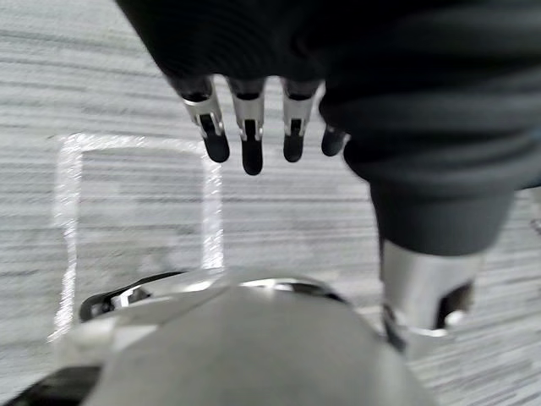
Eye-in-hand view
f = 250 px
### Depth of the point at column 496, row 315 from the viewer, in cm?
85.0 cm.

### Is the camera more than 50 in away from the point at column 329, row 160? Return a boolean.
false

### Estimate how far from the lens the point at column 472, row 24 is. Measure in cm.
The camera is 3.3 cm from the point at column 472, row 24.

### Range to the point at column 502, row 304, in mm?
Roughly 868 mm.

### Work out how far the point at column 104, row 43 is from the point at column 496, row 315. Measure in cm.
Roughly 134.4 cm in a straight line.

